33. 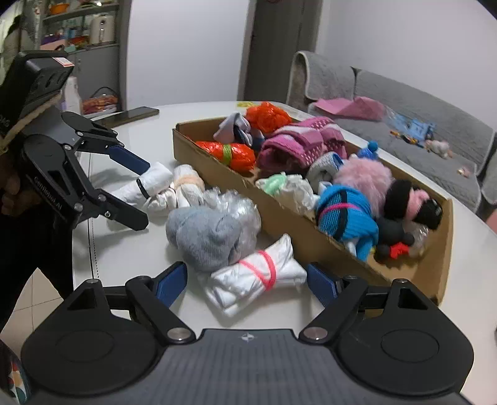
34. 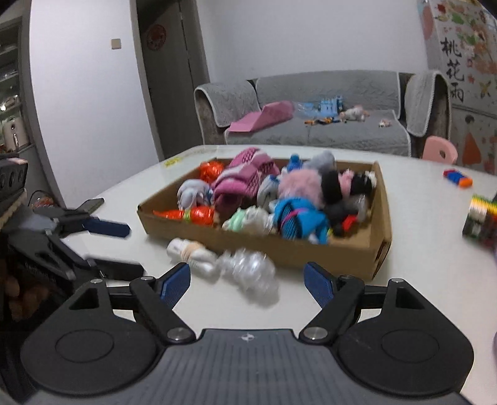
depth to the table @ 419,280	18.0 centimetres.
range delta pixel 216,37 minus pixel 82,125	61.6 centimetres.
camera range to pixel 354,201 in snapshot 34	26.3 centimetres.
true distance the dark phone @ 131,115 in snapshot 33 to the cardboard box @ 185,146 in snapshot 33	30.8 centimetres.
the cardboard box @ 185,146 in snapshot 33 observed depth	26.0 centimetres.
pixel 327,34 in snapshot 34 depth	131.5 centimetres.
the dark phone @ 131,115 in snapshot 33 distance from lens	45.0 centimetres.
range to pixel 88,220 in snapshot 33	18.7 centimetres.
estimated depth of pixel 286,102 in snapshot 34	135.8 centimetres.
